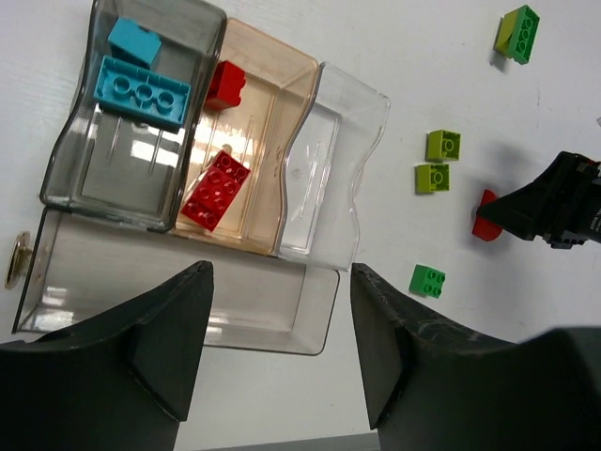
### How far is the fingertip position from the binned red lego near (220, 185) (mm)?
approx. 178mm

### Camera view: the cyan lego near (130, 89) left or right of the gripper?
left

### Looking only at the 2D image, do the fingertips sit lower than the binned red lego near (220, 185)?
yes

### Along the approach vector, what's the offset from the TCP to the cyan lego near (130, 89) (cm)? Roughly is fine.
approx. 17cm

